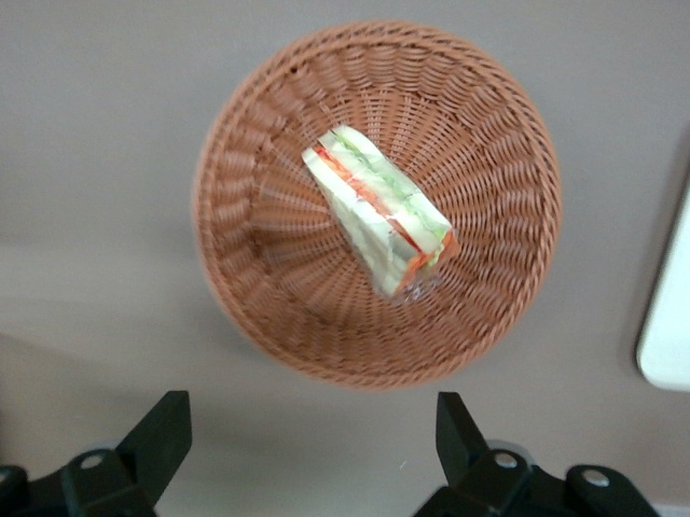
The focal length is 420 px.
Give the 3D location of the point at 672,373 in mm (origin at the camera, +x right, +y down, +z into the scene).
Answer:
(323, 109, 414)

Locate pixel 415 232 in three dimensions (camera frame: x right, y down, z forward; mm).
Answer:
(43, -20, 265)

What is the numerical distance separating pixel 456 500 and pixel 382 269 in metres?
0.236

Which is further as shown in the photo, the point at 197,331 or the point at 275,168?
the point at 197,331

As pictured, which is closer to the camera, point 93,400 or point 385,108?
point 385,108

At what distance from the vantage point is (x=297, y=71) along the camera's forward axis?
0.316 metres

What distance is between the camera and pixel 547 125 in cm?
36.6

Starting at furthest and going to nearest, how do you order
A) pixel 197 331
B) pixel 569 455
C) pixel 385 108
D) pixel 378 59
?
pixel 569 455
pixel 197 331
pixel 385 108
pixel 378 59

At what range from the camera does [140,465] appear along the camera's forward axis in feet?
0.372

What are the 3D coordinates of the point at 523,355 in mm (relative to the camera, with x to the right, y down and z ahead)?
(176, 93, 419)

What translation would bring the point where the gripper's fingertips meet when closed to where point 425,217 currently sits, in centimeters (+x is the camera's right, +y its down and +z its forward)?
(6.2, -8.3, 10.6)

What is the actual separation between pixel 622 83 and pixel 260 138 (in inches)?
12.34

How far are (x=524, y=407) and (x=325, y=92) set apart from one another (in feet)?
1.200

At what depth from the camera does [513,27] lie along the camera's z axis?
0.348 meters

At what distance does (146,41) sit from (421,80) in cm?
23.4

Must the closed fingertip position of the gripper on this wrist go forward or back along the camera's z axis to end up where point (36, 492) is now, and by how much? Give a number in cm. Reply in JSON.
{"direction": "back", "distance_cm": 6.4}

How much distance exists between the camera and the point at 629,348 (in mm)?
416

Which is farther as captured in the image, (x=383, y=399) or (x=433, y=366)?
(x=383, y=399)

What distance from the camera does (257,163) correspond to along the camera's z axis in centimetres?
36.1

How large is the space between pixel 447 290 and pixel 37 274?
1.290 ft

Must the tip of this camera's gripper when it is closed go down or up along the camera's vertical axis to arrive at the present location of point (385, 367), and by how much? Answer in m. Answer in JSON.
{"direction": "down", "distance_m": 0.040}

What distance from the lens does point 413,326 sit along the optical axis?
15.63 inches

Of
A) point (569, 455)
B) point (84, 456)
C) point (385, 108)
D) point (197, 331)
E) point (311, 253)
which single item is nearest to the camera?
point (84, 456)

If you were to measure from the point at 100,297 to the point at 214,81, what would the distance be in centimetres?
23.4

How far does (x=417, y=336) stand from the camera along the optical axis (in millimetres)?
390

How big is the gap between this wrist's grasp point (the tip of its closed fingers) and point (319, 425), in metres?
0.300

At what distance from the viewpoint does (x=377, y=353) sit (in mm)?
384
